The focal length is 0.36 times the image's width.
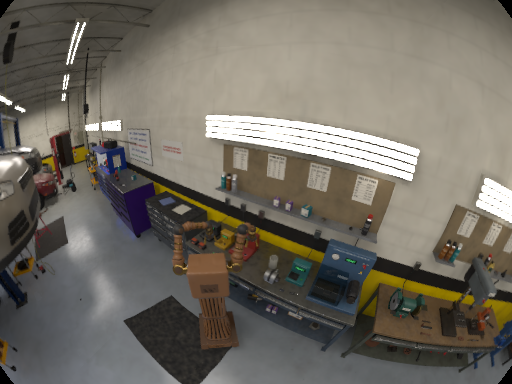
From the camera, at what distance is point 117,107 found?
3.967 metres

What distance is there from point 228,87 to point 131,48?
11.982ft

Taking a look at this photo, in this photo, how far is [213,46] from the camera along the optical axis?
6.124 ft

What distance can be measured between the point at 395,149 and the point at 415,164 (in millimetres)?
235

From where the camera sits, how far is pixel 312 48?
1352 millimetres

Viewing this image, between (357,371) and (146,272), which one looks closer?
(357,371)

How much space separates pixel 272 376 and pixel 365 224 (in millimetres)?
2025

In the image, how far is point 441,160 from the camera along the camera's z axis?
105.7 cm

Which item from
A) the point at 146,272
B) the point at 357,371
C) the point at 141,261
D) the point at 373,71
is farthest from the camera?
the point at 141,261

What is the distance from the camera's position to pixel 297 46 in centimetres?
141.3

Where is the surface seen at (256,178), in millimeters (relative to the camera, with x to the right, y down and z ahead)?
(6, -159, 2195)

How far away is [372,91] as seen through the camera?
48.74 inches

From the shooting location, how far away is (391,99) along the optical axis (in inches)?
46.01

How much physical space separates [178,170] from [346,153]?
265.4 centimetres

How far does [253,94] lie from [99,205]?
570.8 centimetres

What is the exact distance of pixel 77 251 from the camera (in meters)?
2.610

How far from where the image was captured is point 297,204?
2016 millimetres

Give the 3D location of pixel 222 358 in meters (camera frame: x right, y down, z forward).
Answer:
(-0.405, 2.011, 1.589)

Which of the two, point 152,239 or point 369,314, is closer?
point 369,314

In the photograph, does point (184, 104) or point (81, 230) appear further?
point (81, 230)

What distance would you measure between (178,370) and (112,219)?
161.48 inches

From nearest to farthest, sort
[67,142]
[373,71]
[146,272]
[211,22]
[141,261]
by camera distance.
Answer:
[373,71] < [211,22] < [146,272] < [141,261] < [67,142]

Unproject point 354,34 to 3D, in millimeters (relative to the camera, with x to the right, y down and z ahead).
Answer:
(893, -1428, 1089)
